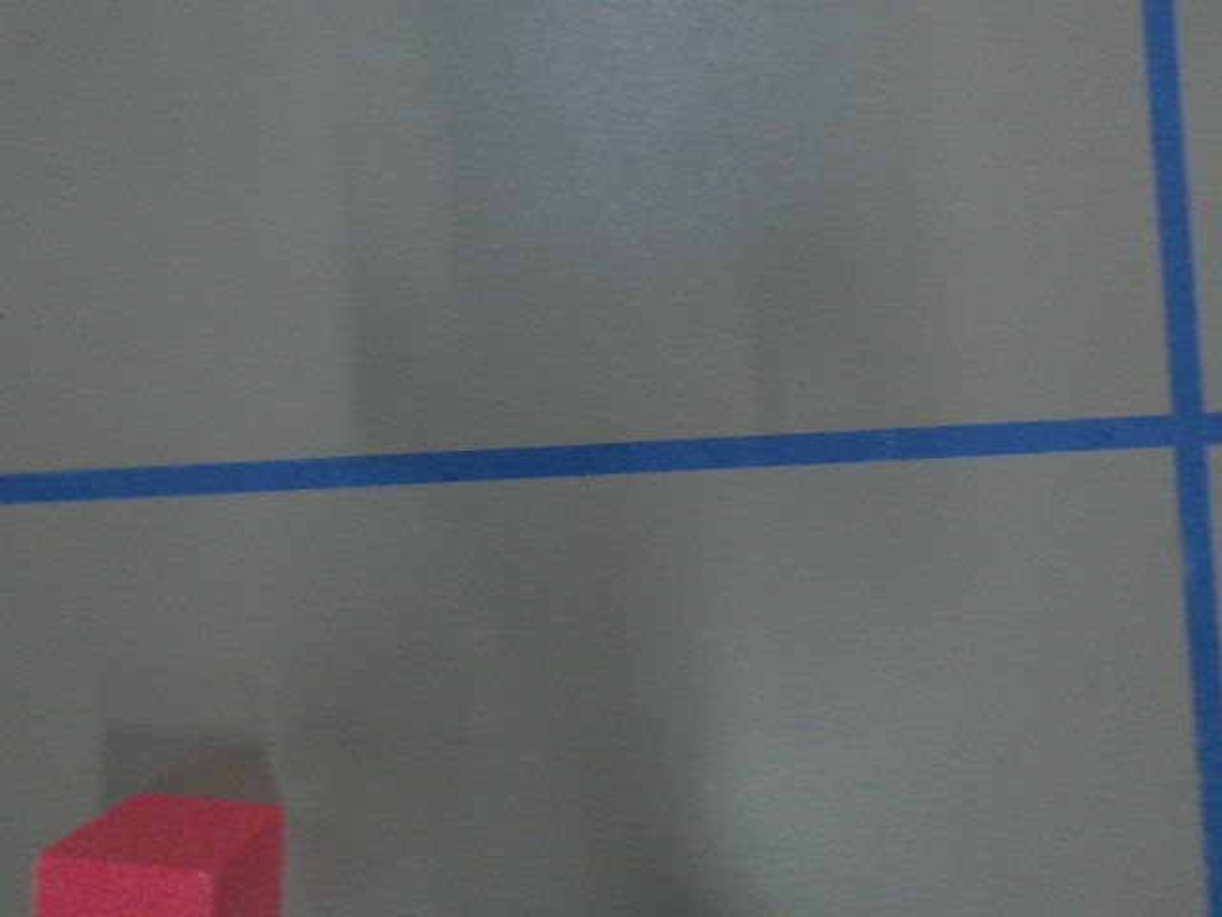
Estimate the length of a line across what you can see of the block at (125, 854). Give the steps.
True span ≈ 6.8 cm
Endpoints: (42, 854), (281, 854)
Apparent span = 281 - 42 = 239 px
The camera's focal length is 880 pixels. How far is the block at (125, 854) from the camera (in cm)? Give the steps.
Distance = focal length · true span / apparent span = 880 · 6.8 / 239 = 25.0 cm
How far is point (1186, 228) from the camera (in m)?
0.273
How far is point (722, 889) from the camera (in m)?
0.283
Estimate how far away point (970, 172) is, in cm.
27.7
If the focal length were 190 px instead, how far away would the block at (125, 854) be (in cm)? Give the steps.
Distance = focal length · true span / apparent span = 190 · 6.8 / 239 = 5.4 cm
